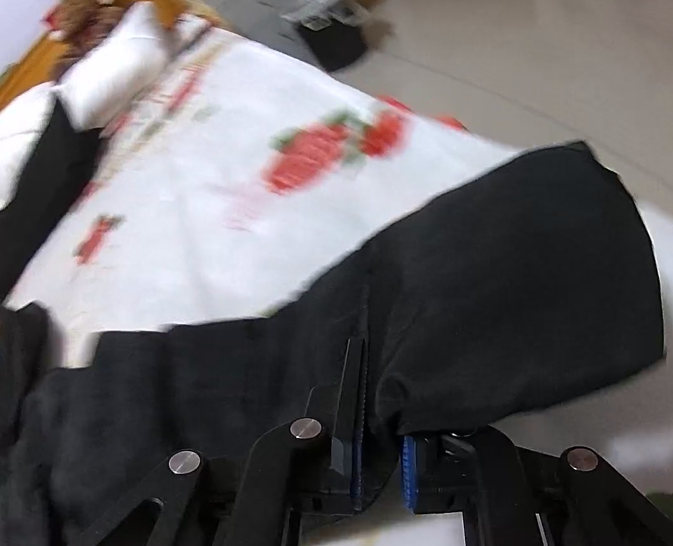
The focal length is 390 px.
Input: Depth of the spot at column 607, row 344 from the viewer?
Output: The camera sees the spot at column 607, row 344 at a depth of 8.5 centimetres.
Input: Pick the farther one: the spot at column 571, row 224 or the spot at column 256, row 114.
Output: Between the spot at column 571, row 224 and the spot at column 256, row 114, the greater distance from the camera belongs to the spot at column 256, row 114.
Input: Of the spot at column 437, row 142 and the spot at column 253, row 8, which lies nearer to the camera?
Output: Between the spot at column 437, row 142 and the spot at column 253, row 8, the one that comes first in depth is the spot at column 437, row 142.
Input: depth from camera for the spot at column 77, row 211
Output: Measured from the camera, the spot at column 77, row 211 is 67.2 centimetres away.
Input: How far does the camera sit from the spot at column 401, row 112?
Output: The scene depth at the spot at column 401, row 112 is 31.5 centimetres.
